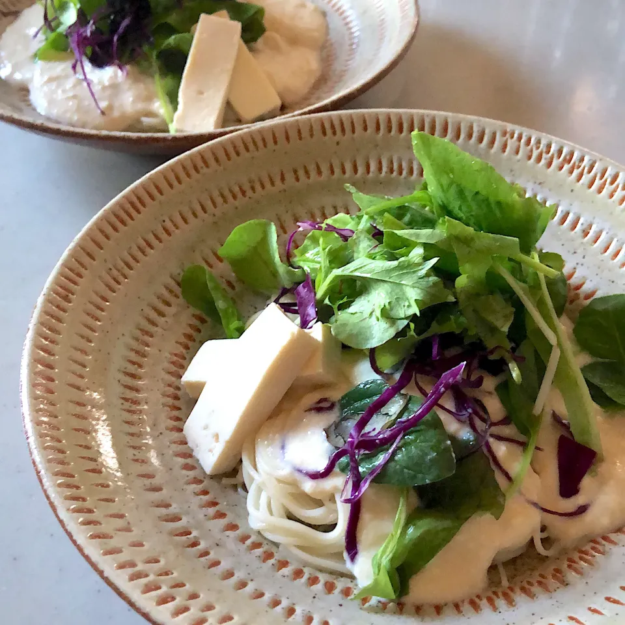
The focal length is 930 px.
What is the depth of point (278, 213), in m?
0.337
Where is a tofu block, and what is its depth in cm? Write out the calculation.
Position in the image: (247, 388)
Opposite edges: (200, 463), (291, 321)
Size in the image = √((291 − 200)² + (463 − 321)²) = 169 px
Real size ≈ 5.1 cm
Distance from the camera = focal length × real size / size in the image = 930 × 5.1 / 169 = 28.1 cm
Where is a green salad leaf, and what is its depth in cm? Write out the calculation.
Position in the image: (437, 521)
Opposite edges: (363, 592), (489, 464)
Size in the image = √((489 − 363)² + (592 − 464)²) = 180 px
Real size ≈ 5.0 cm
Distance from the camera = focal length × real size / size in the image = 930 × 5.0 / 180 = 25.8 cm
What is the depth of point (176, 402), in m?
0.296
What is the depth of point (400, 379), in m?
0.275
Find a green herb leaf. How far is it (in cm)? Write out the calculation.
Position in the image: (566, 374)
Opposite edges: (538, 277), (599, 456)
Size in the image = √((599 − 538)² + (456 − 277)²) = 189 px
Real size ≈ 5.7 cm
Distance from the camera = focal length × real size / size in the image = 930 × 5.7 / 189 = 28.0 cm
